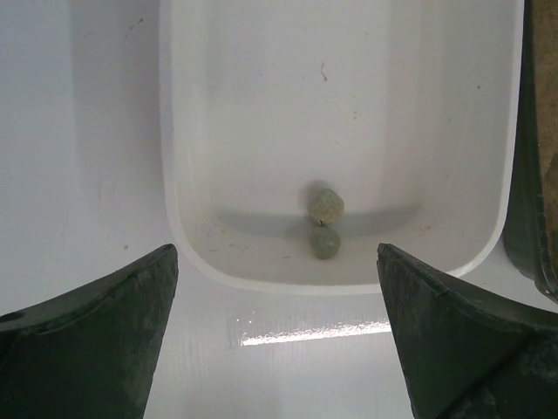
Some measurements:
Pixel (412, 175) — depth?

About 34.4 centimetres from the camera.

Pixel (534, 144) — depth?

About 30.3 centimetres from the camera.

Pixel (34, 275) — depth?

About 28.5 centimetres from the camera.

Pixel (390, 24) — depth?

About 32.8 centimetres from the camera.

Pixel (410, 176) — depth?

About 34.4 centimetres from the camera.

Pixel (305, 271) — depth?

About 27.8 centimetres from the camera.

